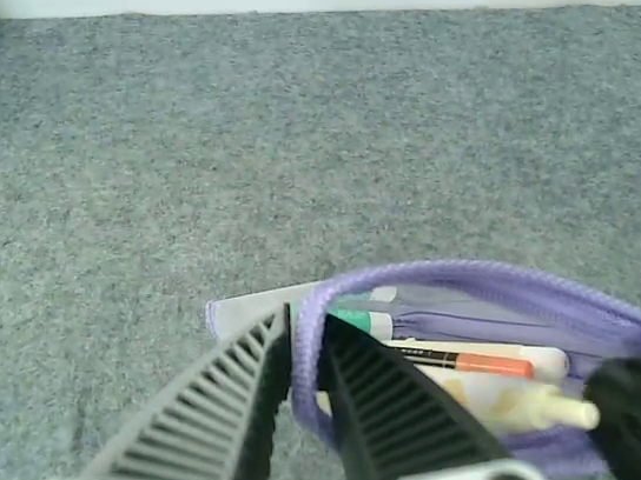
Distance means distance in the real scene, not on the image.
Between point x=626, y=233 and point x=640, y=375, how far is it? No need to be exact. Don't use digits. Two hundred ninety-six millimetres
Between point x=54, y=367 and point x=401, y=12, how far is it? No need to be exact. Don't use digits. Four hundred six millimetres
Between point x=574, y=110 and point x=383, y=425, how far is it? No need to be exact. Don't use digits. Four hundred twenty-two millimetres
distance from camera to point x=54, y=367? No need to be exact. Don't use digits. Three hundred six millimetres
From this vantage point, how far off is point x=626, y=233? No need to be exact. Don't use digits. Three hundred seventy-three millimetres
